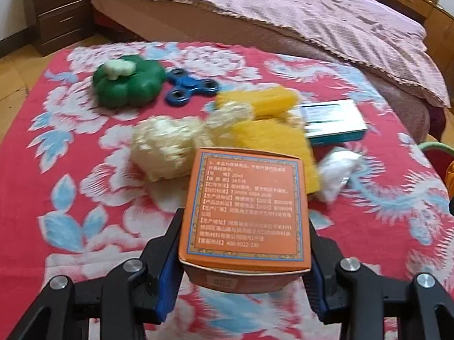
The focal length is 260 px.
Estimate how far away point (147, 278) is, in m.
0.070
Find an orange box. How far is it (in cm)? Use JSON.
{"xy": [246, 217], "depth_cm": 8.6}
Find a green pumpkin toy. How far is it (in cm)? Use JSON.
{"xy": [132, 80], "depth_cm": 26.7}
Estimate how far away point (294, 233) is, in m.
0.084
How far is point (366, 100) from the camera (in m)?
0.401
